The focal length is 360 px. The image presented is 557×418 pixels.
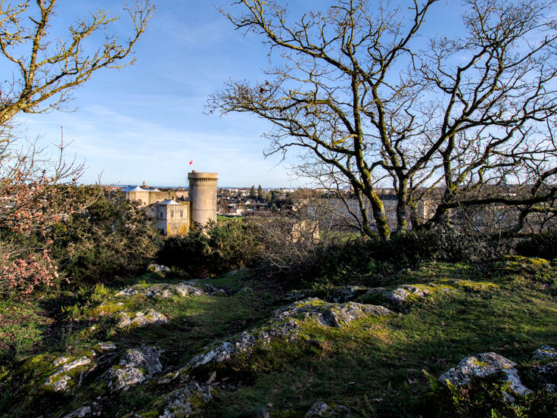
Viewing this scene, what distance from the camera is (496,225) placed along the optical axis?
10.5m

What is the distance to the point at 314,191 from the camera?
54.8 feet

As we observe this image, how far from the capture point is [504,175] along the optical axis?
11.9 metres

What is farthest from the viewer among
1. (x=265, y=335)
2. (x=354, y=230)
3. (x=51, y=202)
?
(x=354, y=230)

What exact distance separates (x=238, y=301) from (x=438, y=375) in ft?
21.4

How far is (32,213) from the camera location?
6.81 metres

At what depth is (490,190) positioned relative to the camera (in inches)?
485

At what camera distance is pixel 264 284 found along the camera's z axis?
12.3m

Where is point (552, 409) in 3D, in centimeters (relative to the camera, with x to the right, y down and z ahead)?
(198, 144, 288)

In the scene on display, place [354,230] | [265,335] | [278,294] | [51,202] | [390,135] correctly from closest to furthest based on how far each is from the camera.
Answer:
1. [265,335]
2. [51,202]
3. [278,294]
4. [390,135]
5. [354,230]

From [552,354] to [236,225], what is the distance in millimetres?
15878

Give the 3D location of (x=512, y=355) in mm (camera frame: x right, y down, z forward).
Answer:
(2575, 1602, 4305)

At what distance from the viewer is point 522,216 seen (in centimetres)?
1103

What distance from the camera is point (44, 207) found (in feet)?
29.1

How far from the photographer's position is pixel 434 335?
17.5 ft

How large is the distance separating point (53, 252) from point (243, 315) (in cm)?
770

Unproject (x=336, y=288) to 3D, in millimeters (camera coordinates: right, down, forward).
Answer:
(1260, 1756, 8324)

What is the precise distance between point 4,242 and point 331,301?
902cm

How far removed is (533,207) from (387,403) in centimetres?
1023

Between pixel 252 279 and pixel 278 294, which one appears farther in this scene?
pixel 252 279

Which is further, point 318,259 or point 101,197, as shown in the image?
point 101,197

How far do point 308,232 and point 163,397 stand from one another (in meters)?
9.22

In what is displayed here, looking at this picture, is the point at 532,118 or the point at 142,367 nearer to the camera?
the point at 142,367
